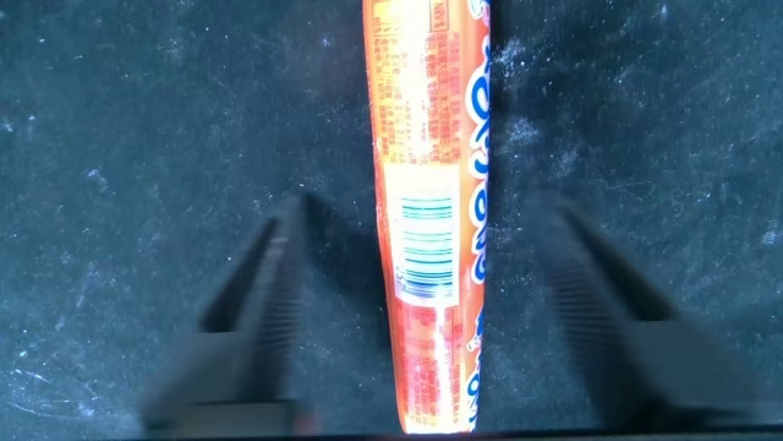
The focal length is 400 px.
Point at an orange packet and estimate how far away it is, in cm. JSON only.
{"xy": [425, 34], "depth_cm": 7.9}
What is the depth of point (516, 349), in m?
0.147
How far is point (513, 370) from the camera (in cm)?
15.1
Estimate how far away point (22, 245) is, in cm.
12.8
